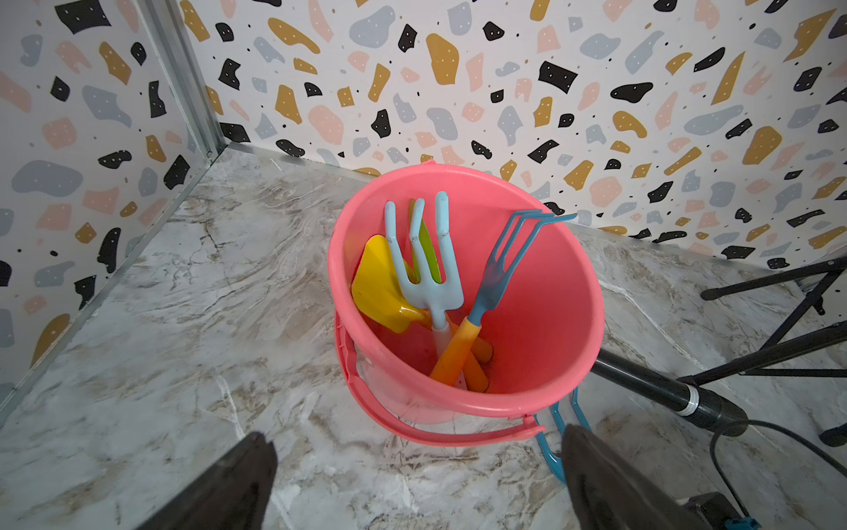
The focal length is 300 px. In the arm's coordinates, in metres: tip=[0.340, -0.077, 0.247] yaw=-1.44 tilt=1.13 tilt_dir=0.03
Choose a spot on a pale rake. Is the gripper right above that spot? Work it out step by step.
Pale rake: pixel (431, 280)
Spot straight below the gripper: (366, 491)
Gap right in the image ≈ 0.033 m
Gap up in the image ≈ 0.137 m
Image right, in the arm's axes = (cos(yaw), sin(yaw)) = (cos(-1.44), sin(-1.44)) = (0.130, -0.991)
Image up, in the arm's axes = (-sin(yaw), cos(yaw)) = (0.991, 0.130)
Move = gap right * image right + gap up * image up = 0.033 * (0.130, -0.991) + 0.137 * (0.991, 0.130) = (0.140, -0.015) m
Target = tip + move = (0.340, -0.077) + (0.140, -0.015) = (0.480, -0.092) m
Distance to move = sqrt(0.140^2 + (-0.015)^2) = 0.141 m
Lined up (within 0.02 m)? 0.141 >= 0.02, so no
